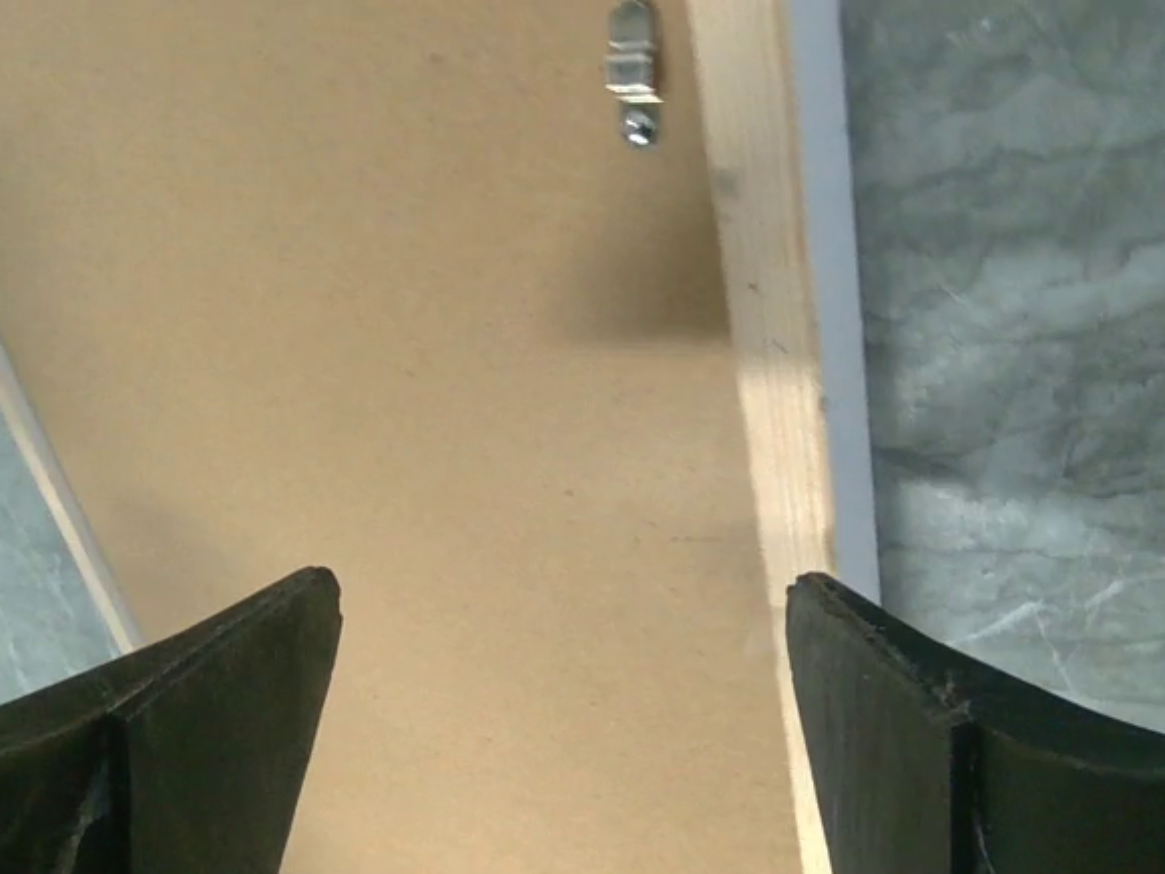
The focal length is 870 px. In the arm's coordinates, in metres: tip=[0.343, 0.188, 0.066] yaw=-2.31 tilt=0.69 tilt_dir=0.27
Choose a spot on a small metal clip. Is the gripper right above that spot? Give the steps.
Small metal clip: pixel (631, 61)
Going straight down, the gripper lands at: (700, 473)
Offset right in the image ≈ -0.019 m
Offset up in the image ≈ 0.079 m
Image right, in the arm's axes = (cos(yaw), sin(yaw)) = (cos(-2.31), sin(-2.31)) = (-0.674, -0.739)
Image up, in the arm's axes = (-sin(yaw), cos(yaw)) = (0.739, -0.674)
Move = offset right × image right + offset up × image up = -0.019 × (-0.674, -0.739) + 0.079 × (0.739, -0.674) = (0.071, -0.039) m
Goal = tip + move = (0.343, 0.188) + (0.071, -0.039) = (0.414, 0.149) m
Distance to move = √(0.071² + (-0.039)²) = 0.081 m
Lined up (within 0.02 m)? 0.081 ≥ 0.02, so no
